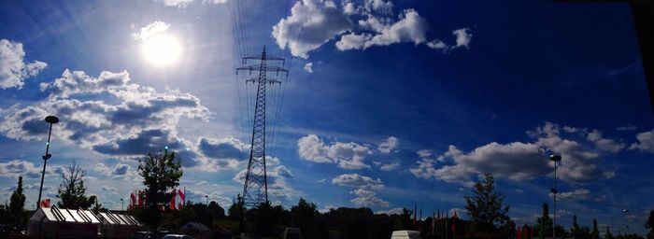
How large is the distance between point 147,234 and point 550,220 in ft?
148

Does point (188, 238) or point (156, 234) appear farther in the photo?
point (156, 234)

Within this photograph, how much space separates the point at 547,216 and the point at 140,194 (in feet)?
145

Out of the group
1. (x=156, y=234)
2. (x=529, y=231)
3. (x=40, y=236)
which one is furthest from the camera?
(x=529, y=231)

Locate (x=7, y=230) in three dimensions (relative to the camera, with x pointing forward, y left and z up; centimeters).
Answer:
(5175, 3399, -1180)

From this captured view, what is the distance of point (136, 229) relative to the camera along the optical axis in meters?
46.8

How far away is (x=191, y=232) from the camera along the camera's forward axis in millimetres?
60000

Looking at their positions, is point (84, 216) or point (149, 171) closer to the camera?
point (84, 216)

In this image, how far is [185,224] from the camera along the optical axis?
67.9 meters

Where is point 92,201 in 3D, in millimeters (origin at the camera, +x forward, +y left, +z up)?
(55406, 26802, -9325)

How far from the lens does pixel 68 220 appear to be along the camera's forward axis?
33.9 metres

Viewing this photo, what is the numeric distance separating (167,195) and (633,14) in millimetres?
44749

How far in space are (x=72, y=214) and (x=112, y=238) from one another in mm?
8405

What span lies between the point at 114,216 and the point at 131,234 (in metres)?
2.56

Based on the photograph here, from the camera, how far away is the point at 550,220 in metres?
57.9

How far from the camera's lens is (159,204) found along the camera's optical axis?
1711 inches

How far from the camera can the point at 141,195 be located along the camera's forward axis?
43.8 m

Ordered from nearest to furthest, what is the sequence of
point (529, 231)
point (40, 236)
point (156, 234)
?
point (40, 236)
point (156, 234)
point (529, 231)

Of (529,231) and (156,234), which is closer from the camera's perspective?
(156,234)

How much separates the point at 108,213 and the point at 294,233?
18.0m

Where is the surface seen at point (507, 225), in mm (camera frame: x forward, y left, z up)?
(44781, -16667, -9776)

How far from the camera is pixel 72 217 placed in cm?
3522

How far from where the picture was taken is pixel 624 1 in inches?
118
